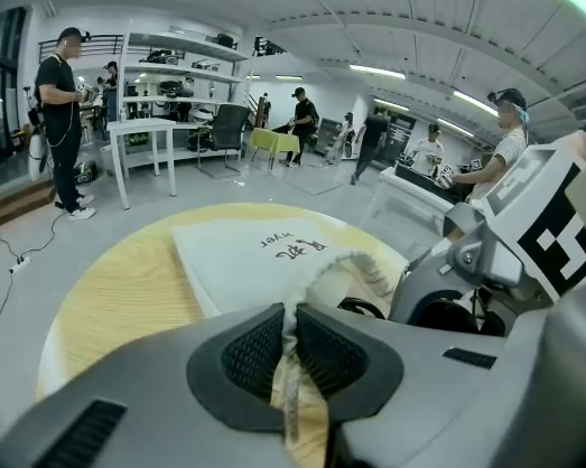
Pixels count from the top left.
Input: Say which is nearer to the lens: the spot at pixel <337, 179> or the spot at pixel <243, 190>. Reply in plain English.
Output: The spot at pixel <243, 190>.
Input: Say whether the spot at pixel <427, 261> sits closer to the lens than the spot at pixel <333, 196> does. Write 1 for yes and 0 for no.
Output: 1
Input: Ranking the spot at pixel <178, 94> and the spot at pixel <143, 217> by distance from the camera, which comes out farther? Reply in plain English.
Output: That's the spot at pixel <178, 94>.
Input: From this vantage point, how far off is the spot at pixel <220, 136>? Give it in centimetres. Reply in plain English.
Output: Roughly 193 cm.
